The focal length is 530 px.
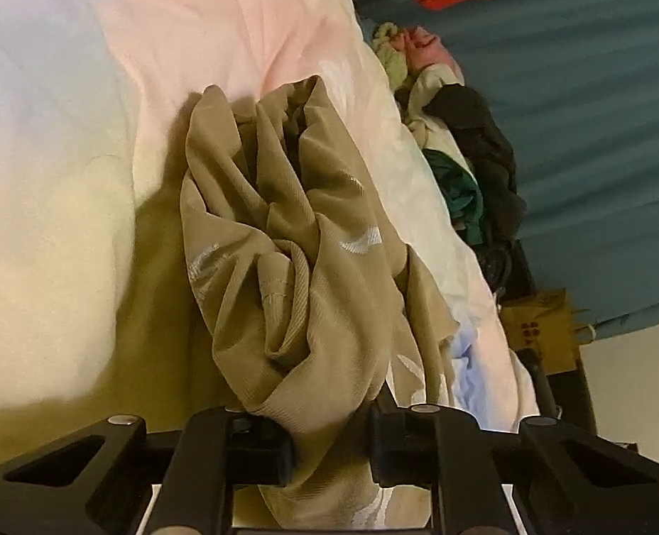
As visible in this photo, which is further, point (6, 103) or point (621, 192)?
point (621, 192)

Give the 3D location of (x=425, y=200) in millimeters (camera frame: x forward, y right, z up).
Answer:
(593, 109, 76)

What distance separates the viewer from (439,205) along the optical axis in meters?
0.64

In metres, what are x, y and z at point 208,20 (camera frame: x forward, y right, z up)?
(0.266, -0.067, 0.137)

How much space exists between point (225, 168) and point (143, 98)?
0.179ft

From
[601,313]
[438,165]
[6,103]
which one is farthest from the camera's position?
[601,313]

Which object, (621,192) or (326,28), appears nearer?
(326,28)

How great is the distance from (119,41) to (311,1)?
10.88 inches

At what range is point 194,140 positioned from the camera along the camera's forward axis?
202 mm

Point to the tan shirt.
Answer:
(300, 262)

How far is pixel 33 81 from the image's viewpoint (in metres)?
0.15

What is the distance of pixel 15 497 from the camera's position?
0.06m

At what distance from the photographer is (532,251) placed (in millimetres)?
1864

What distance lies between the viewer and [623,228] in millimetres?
1735

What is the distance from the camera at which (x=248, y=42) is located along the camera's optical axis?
307mm

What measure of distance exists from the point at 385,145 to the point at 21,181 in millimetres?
425

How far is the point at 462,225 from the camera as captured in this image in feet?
4.50

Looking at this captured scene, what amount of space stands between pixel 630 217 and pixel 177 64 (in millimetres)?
1883
